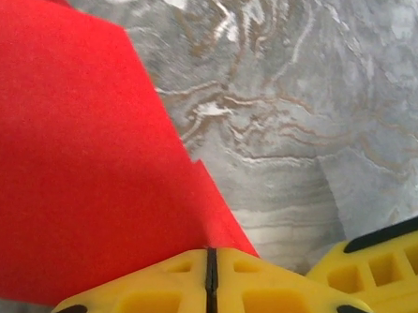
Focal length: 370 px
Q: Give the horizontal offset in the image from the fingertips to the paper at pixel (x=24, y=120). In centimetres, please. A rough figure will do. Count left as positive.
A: 3
